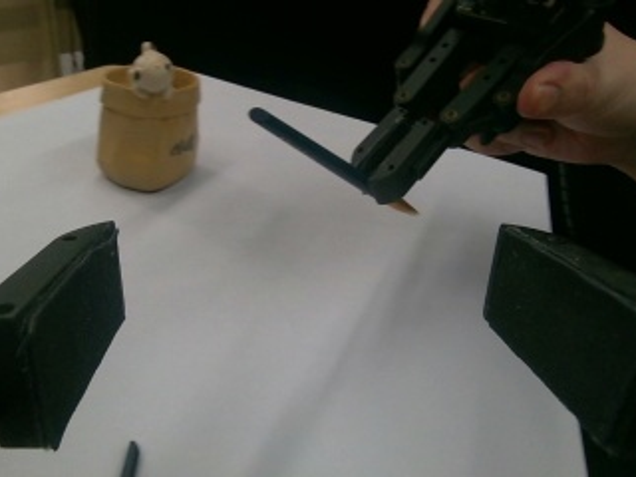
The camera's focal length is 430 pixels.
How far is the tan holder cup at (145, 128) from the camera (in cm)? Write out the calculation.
Physical span: about 7.3 cm
Edge pixels: (101, 127), (198, 131)
Span in the image = sqrt((198 - 101)^2 + (131 - 127)^2) = 97 px
Distance from the camera = focal length * physical span / span in the image = 430 * 7.3 / 97 = 32.4 cm
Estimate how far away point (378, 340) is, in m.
0.245
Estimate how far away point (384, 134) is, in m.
0.210
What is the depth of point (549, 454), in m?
0.202
